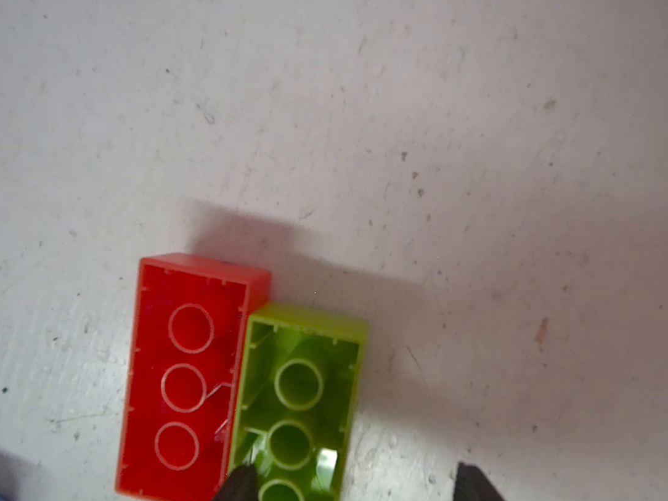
Operator: If the arms must not cross, with one working from the image's left and the other from its right, which object goes to the right arm, the upturned green brick @ column 299, row 430 or the red brick @ column 185, row 379?
Robot: The upturned green brick.
Operator: Suppose the red brick @ column 185, row 379 is to be moved into the upturned green brick @ column 299, row 430's column of the photo. Is the needed shift toward the right?
Robot: Yes.
